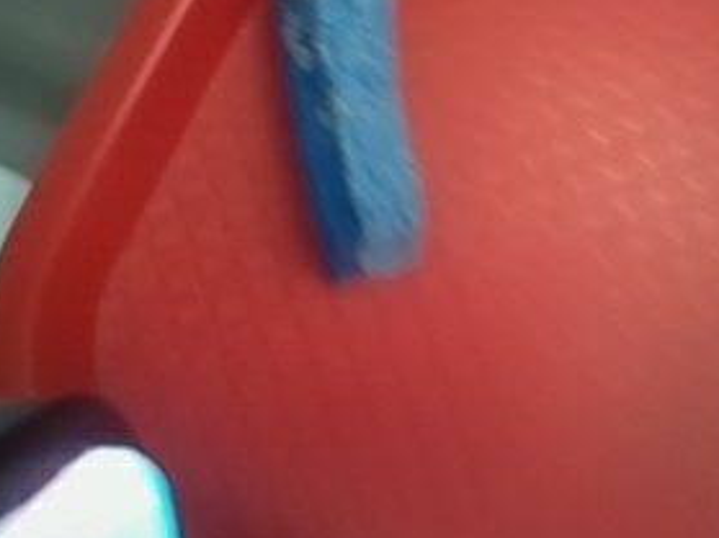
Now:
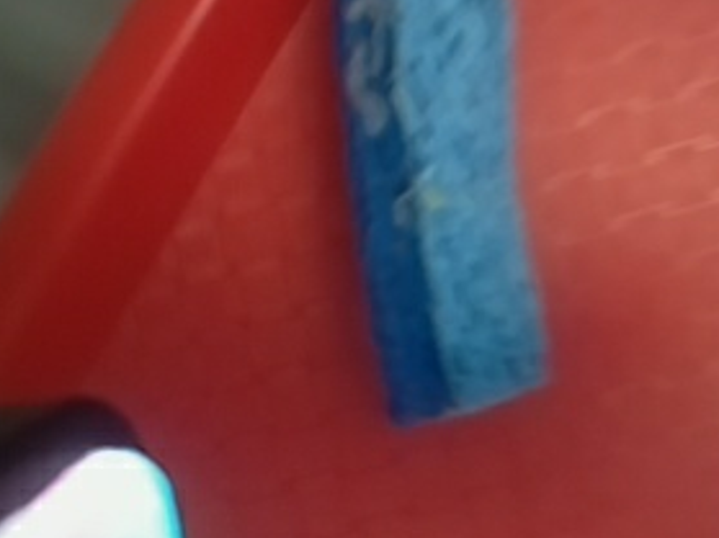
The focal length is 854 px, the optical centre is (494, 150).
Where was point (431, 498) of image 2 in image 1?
[363, 337]
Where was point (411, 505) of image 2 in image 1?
[348, 343]
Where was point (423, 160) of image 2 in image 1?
[339, 85]
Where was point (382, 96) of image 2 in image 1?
[309, 46]
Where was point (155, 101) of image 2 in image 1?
[156, 64]
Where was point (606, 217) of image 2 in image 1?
[475, 134]
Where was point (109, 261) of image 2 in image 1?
[126, 179]
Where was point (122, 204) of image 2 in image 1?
[134, 137]
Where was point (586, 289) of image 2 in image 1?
[463, 185]
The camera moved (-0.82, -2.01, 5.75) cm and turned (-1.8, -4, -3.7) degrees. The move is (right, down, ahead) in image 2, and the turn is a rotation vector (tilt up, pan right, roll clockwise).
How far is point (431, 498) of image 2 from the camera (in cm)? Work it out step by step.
Same point in image 1: (363, 337)
Lens distortion: small
Corrected for the turn = (363, 337) rotated by (1.8, 4, 3.7) degrees = (413, 301)
Parallax in y = 301 - 498 = -197 px
Pixels from centre = 301 - 150 = 151 px
Depth = (focal length * move down - pixels from centre * move ahead) / parallax = (854 * (-2.01) - 151 * 5.75) / (-197) = (-1716.54 - 868.25) / (-197) = -2584.79 / (-197) = 13.1 cm
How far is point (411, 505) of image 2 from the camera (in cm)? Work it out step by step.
Same point in image 1: (348, 343)
Lens distortion: small
Corrected for the turn = (348, 343) rotated by (1.8, 4, 3.7) degrees = (398, 306)
Parallax in y = 306 - 505 = -199 px
Pixels from centre = 306 - 150 = 156 px
Depth = (focal length * move down - pixels from centre * move ahead) / parallax = (854 * (-2.01) - 156 * 5.75) / (-199) = (-1716.54 - 897) / (-199) = -2613.54 / (-199) = 13.1 cm
